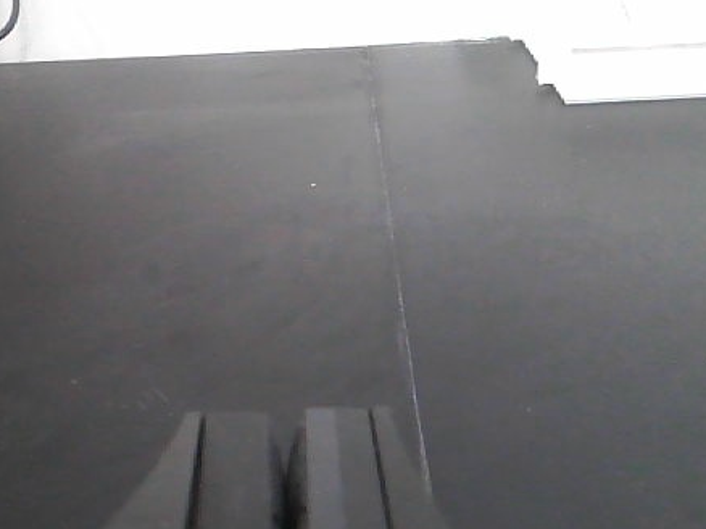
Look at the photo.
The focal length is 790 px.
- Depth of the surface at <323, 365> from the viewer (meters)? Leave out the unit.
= 0.378
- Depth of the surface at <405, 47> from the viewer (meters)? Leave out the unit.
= 0.815
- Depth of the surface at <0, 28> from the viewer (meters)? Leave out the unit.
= 0.811
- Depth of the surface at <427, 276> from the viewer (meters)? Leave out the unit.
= 0.443
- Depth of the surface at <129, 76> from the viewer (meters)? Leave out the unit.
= 0.771
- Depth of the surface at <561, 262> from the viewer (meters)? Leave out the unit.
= 0.452
